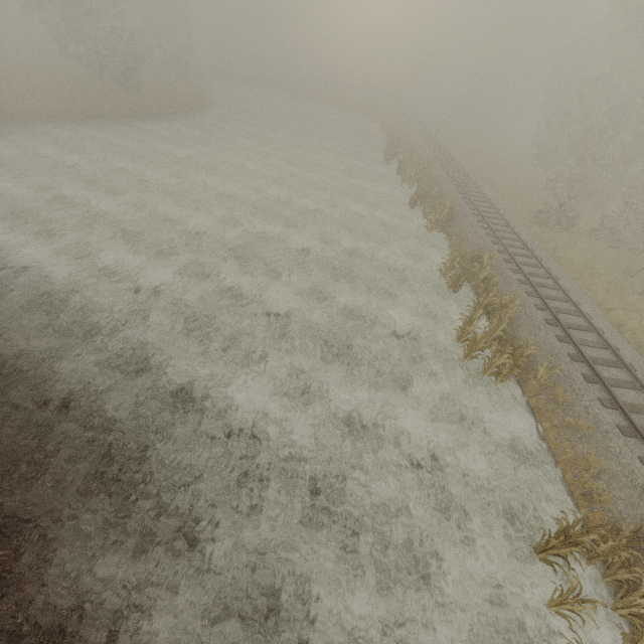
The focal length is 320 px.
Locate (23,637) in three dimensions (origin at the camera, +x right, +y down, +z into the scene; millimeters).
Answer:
(-5038, 5327, 5438)

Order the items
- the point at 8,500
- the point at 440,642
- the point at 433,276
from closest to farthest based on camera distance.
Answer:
the point at 440,642
the point at 8,500
the point at 433,276

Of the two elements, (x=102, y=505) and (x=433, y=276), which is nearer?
(x=102, y=505)

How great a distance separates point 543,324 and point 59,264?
19739 mm

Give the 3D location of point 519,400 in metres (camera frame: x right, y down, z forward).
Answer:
(6.86, 2.74, 11.17)

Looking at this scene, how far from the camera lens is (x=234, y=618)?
607 cm

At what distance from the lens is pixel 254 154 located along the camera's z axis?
88.7 ft

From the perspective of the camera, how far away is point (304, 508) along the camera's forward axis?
766 cm

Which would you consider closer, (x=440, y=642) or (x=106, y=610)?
(x=106, y=610)

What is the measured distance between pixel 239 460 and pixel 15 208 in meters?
16.9

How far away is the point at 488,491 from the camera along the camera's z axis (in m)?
8.70

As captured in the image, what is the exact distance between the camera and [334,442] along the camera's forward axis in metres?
9.03

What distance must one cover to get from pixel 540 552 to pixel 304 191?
22006 mm

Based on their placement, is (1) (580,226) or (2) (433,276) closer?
(2) (433,276)

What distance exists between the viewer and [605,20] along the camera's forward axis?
2944 centimetres

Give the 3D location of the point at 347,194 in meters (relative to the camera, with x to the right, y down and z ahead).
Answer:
(1.87, -9.28, 23.48)

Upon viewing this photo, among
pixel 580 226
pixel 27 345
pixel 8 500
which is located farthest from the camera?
pixel 580 226

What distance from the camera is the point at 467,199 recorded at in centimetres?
2370

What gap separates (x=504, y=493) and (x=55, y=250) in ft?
60.4
